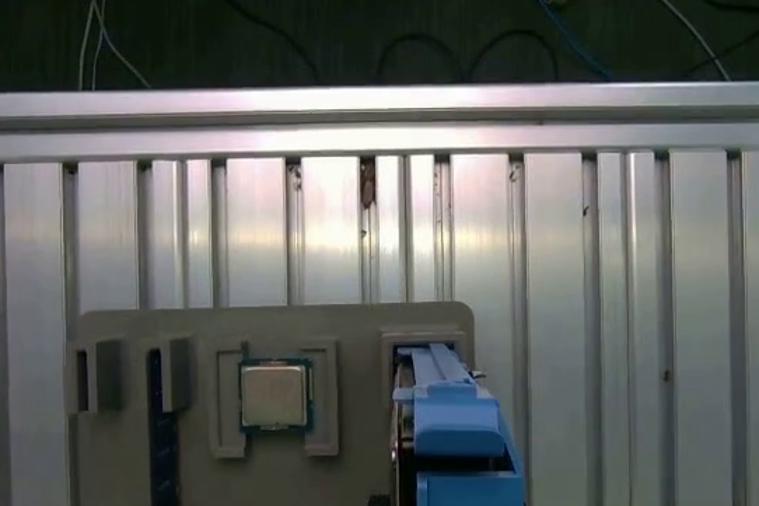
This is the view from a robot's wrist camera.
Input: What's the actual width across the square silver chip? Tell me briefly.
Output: 3.3 centimeters
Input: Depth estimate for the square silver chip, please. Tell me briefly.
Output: Around 27.7 centimeters.
